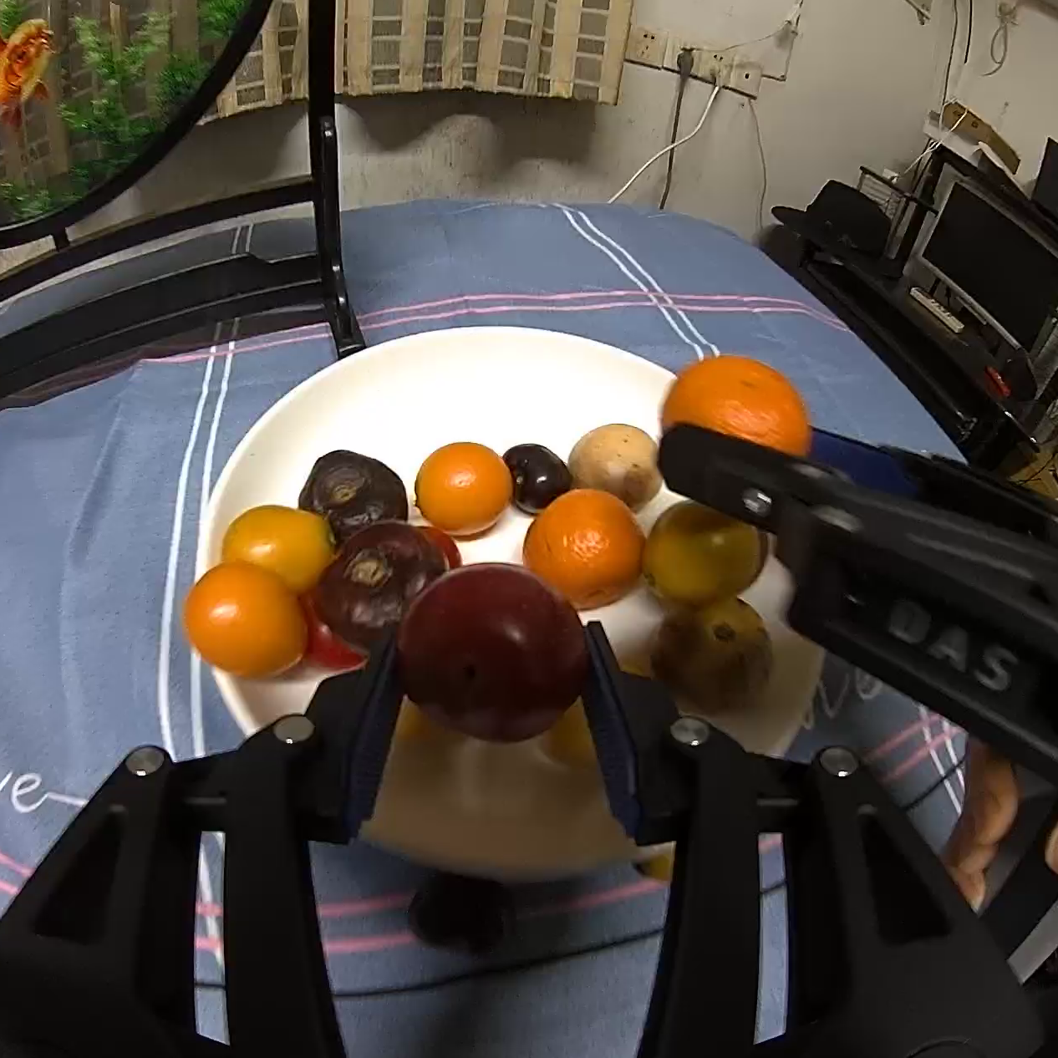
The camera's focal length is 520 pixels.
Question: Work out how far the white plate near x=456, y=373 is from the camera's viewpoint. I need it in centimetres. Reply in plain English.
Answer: The range from the camera to the white plate near x=456, y=373 is 26.2cm.

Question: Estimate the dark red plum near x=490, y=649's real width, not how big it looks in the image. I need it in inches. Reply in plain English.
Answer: The true width of the dark red plum near x=490, y=649 is 1.5in.

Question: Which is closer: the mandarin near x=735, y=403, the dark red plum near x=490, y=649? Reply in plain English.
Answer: Between the mandarin near x=735, y=403 and the dark red plum near x=490, y=649, the one closer to the camera is the dark red plum.

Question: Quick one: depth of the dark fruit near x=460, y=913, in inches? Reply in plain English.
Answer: The camera sees the dark fruit near x=460, y=913 at a depth of 4.5in.

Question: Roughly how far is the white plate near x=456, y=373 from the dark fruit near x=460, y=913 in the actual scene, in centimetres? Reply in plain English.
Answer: In the real scene, the white plate near x=456, y=373 and the dark fruit near x=460, y=913 are separated by 23.7cm, point to point.

